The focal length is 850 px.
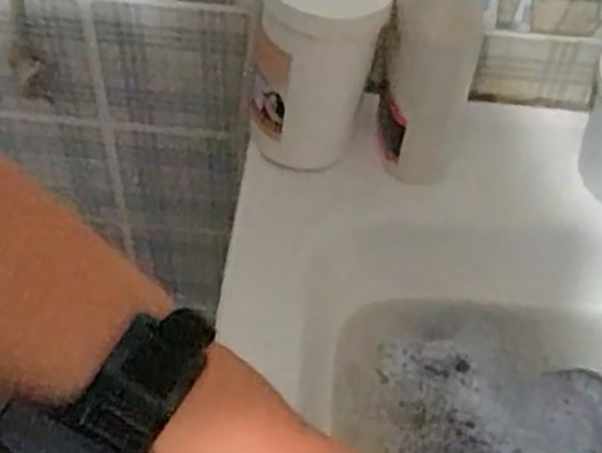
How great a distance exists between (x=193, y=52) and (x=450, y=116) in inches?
9.85

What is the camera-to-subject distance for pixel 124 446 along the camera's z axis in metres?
0.343

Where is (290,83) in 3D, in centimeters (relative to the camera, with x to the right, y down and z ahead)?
(-0.8, -11.1, 66.3)

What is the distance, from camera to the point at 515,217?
71.5 centimetres

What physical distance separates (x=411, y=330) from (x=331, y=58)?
238mm

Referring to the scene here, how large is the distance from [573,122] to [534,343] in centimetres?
19.5

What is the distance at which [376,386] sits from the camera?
2.244 ft

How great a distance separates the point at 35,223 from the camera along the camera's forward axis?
36.4 centimetres

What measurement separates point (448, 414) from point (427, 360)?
0.157 ft

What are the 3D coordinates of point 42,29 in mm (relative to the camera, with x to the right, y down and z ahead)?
(-235, -179, 773)

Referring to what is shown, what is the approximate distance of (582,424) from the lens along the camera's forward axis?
0.659 metres

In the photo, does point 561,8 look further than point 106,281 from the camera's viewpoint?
Yes

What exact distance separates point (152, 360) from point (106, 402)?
0.025m

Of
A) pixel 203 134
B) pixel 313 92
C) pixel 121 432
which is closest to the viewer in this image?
pixel 121 432

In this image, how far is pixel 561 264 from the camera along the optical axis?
71.3 centimetres

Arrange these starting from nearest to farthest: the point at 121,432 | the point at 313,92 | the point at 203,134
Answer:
1. the point at 121,432
2. the point at 313,92
3. the point at 203,134

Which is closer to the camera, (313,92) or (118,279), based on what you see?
(118,279)

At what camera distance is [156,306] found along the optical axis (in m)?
0.369

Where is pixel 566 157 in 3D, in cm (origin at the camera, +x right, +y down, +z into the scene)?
(22.7, -5.9, 73.1)

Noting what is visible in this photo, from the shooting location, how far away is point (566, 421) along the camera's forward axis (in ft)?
2.169

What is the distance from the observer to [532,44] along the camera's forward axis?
2.348 ft

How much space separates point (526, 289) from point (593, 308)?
0.185 feet
